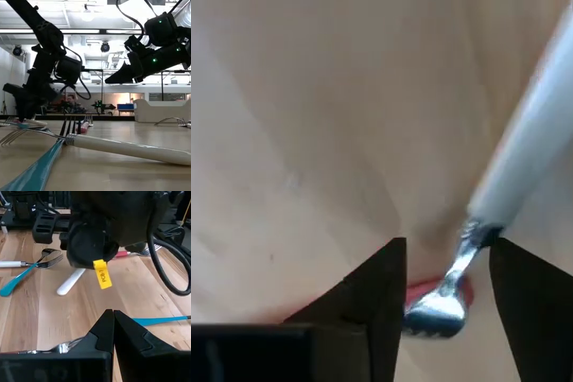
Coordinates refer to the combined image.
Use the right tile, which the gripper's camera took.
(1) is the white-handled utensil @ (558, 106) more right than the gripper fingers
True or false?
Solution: true
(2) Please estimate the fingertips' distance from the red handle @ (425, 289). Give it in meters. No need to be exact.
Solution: 0.02
